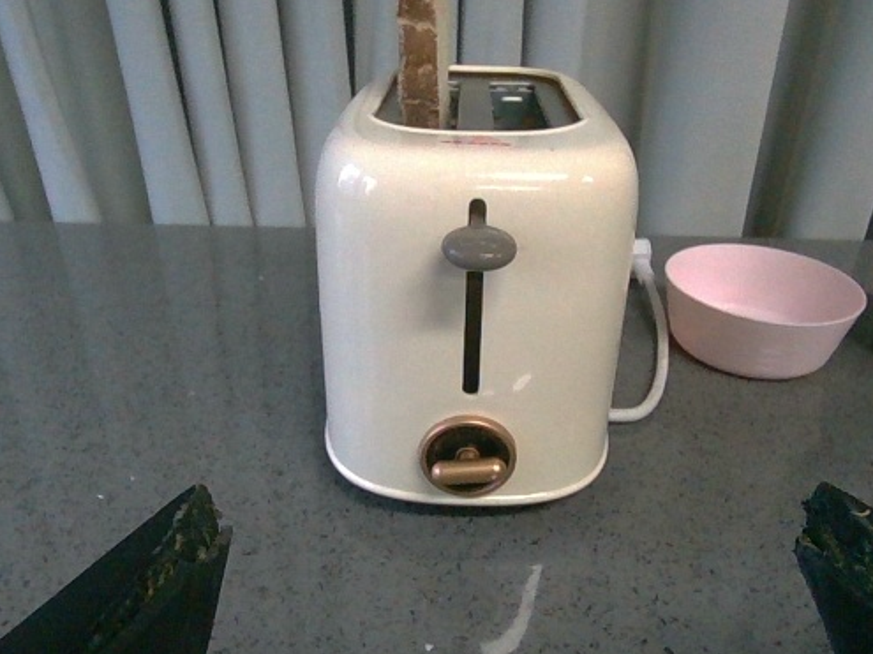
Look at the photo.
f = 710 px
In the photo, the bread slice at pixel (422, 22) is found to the left of the gripper.
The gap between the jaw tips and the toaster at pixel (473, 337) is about 6 inches.
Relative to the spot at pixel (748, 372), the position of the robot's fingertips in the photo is lower.
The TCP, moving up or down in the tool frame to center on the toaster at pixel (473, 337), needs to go 2 inches down.
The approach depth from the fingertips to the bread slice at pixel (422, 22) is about 10 inches.
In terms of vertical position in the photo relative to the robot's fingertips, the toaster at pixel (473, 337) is further up.
